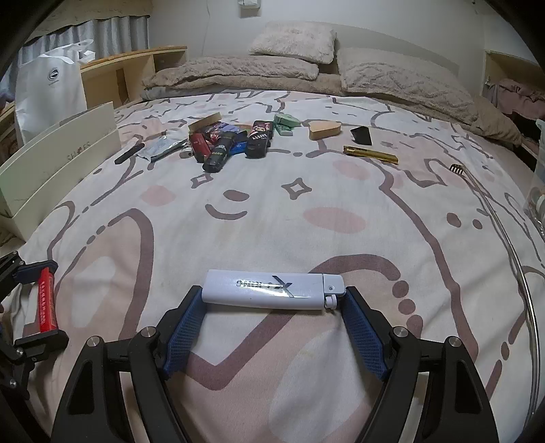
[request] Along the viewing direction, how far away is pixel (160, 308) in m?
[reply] 0.10
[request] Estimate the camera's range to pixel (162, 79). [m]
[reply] 0.70
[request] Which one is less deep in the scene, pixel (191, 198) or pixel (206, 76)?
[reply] pixel (191, 198)
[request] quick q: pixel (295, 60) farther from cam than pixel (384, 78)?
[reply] Yes
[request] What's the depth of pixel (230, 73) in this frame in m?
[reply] 0.67
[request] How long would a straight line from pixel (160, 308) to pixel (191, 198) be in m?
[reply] 0.11
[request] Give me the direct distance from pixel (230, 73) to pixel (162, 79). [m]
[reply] 0.37
